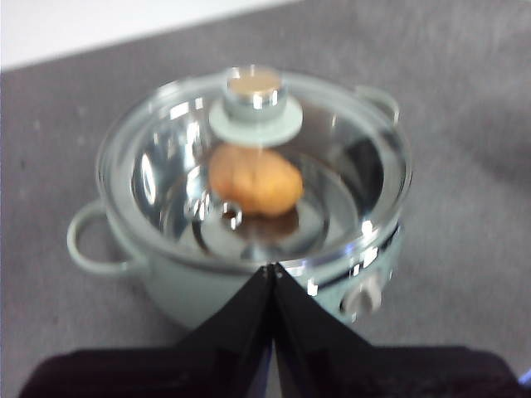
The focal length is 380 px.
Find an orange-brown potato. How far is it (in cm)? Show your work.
Position in the image: (255, 179)
Opposite edges: (208, 175), (303, 187)
Apparent span = √((303 - 208)² + (187 - 175)²) = 96 px
True span ≈ 9.0 cm
Depth = focal length × true span / apparent span = 380 × 9.0 / 96 = 35.6 cm
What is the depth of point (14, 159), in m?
0.509
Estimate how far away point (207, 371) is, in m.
0.053
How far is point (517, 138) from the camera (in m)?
0.516
